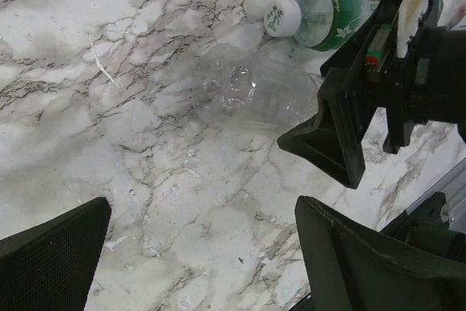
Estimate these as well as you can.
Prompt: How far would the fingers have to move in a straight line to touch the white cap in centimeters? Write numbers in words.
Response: Nineteen centimetres.

